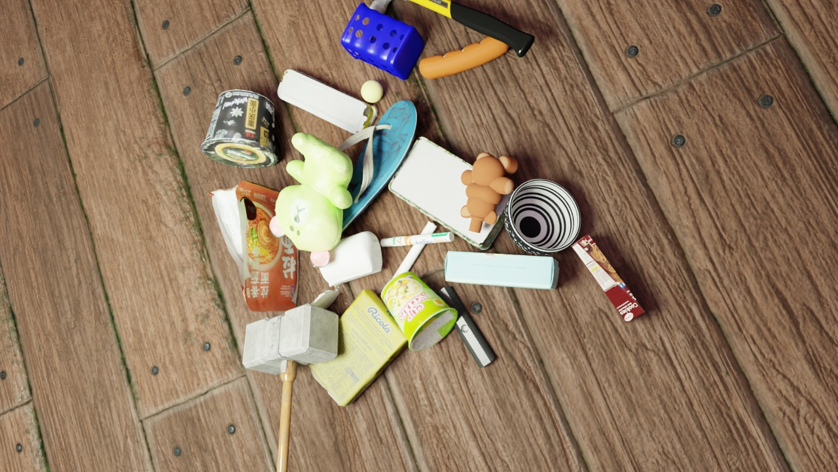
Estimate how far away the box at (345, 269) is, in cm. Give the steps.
Edges: (311, 303), (381, 253)
Real span ≈ 15.3 cm
Span in pixels = √((381 − 311)² + (303 − 253)²) = 86 px
Focal length ≈ 600 px
Depth = focal length × real span ÷ span in pixels = 600 × 15.3 ÷ 86 = 106.7 cm
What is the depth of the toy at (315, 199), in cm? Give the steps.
Edges: (342, 150), (313, 264)
Real span ≈ 19.9 cm
Span in pixels = √((342 − 313)² + (264 − 150)²) = 118 px
Depth = focal length × real span ÷ span in pixels = 600 × 19.9 ÷ 118 = 101.2 cm
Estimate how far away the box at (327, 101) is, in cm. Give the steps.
Edges: (280, 81), (373, 124)
Real span ≈ 19.3 cm
Span in pixels = √((373 − 280)² + (124 − 81)²) = 102 px
Depth = focal length × real span ÷ span in pixels = 600 × 19.3 ÷ 102 = 113.5 cm
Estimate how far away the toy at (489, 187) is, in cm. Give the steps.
Edges: (480, 153), (480, 232)
Real span ≈ 12.5 cm
Span in pixels = 232 − 153 = 79 px
Depth = focal length × real span ÷ span in pixels = 600 × 12.5 ÷ 79 = 94.9 cm
